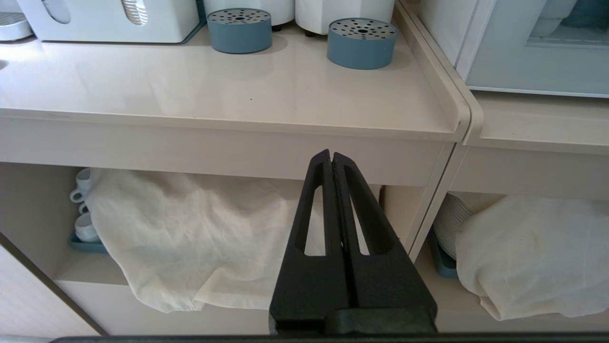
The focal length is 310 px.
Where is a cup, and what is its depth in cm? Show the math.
Pixel: (87, 236)
Edges: (80, 216), (89, 242)
Size in the image = √((89 − 80)² + (242 − 216)²) = 28 px
Physical size ≈ 7.3 cm
Distance = focal length × physical size ÷ size in the image = 310 × 7.3 ÷ 28 = 80.8 cm
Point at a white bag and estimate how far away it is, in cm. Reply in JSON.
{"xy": [534, 242], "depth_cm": 65.6}
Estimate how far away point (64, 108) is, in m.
0.42
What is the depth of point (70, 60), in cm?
53.9
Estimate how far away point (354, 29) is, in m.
0.54
